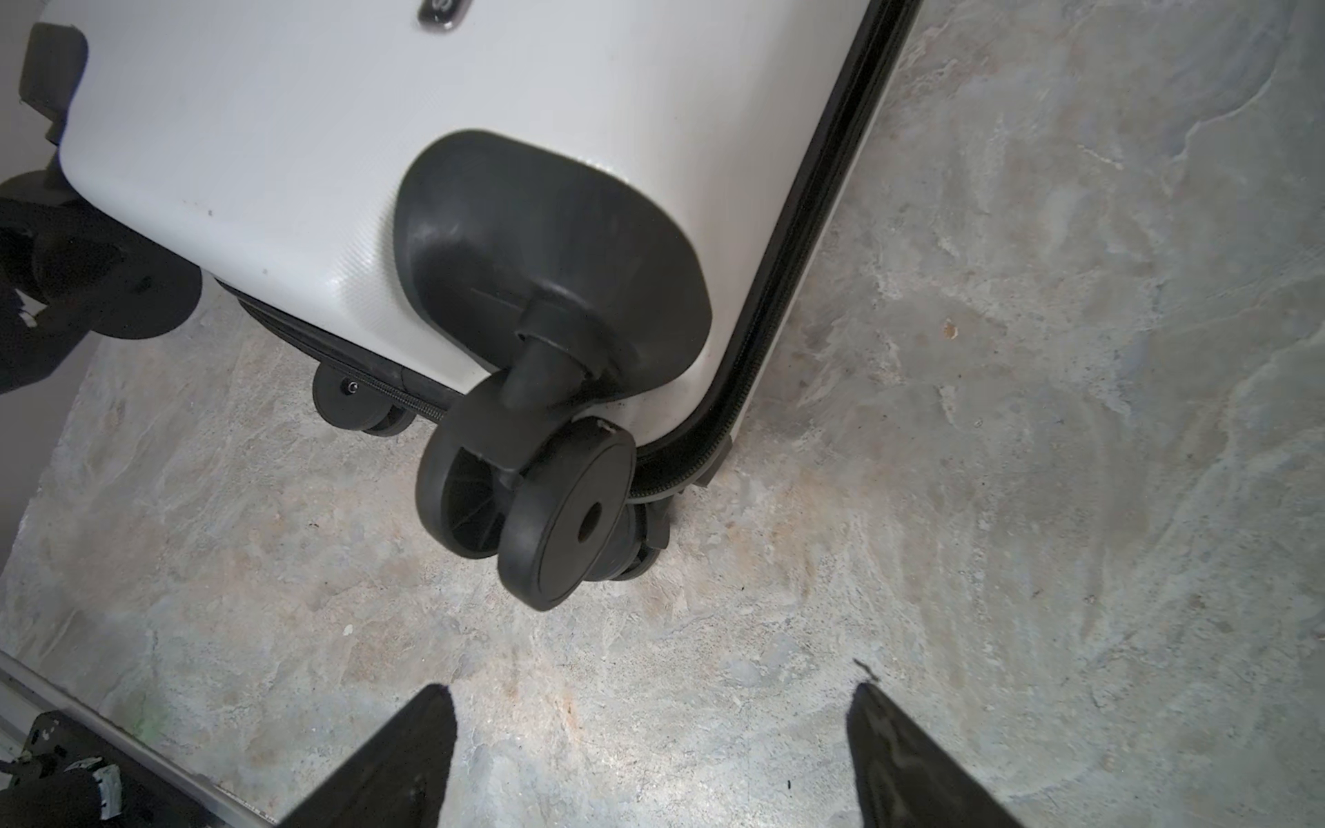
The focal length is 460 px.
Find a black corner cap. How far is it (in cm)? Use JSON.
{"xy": [535, 248], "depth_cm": 10.1}
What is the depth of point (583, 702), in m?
0.289
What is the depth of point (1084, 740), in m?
0.224
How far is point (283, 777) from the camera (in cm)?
33.4
